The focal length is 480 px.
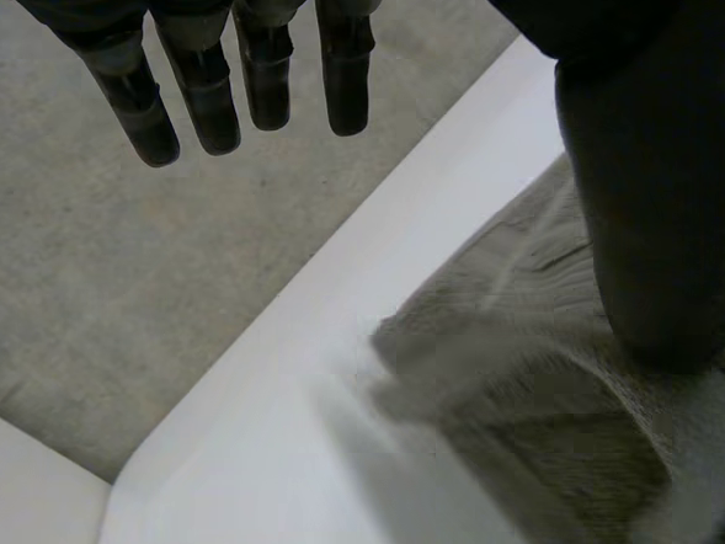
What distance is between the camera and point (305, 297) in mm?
491

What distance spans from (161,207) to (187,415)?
21.9 centimetres

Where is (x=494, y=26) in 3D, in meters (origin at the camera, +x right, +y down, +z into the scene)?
(0.168, -0.314, 0.620)

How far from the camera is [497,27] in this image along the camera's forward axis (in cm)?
62.2

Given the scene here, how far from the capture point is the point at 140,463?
482mm

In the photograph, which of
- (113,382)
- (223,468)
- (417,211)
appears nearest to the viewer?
(223,468)

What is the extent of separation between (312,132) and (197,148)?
128 mm

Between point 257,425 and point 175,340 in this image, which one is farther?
point 175,340

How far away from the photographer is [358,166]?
0.581 metres

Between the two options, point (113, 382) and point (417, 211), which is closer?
point (417, 211)

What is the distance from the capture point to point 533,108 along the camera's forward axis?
0.425 m

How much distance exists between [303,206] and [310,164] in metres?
0.049

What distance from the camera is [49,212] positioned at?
476mm

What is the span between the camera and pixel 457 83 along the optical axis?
2.007ft

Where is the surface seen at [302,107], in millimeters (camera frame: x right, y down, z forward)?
(-69, -186, 549)

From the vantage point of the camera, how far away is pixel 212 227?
53.1 centimetres

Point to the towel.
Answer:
(542, 437)

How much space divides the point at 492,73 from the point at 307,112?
232 mm
